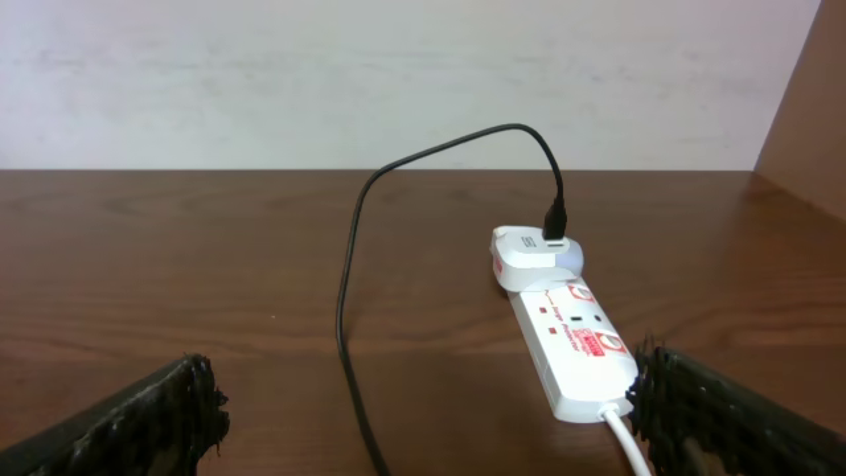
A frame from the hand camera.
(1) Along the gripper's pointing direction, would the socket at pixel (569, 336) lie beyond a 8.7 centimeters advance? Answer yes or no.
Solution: Yes.
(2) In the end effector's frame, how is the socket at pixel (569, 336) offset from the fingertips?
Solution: The TCP reaches the socket at pixel (569, 336) after a tool-frame translation of 0.106 meters to the right, 0.122 meters down and 0.178 meters forward.
